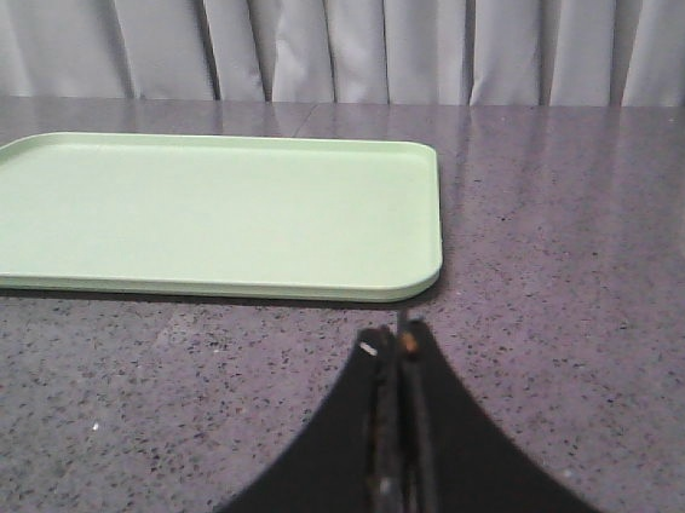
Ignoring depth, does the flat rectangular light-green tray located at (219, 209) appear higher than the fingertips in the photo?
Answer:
yes
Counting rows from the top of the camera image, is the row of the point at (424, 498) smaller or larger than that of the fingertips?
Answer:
larger
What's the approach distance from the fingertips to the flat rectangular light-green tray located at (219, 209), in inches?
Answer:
11.6 inches
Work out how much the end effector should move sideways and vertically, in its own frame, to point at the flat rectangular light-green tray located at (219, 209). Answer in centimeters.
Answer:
left: 12.0 centimeters; down: 7.7 centimeters
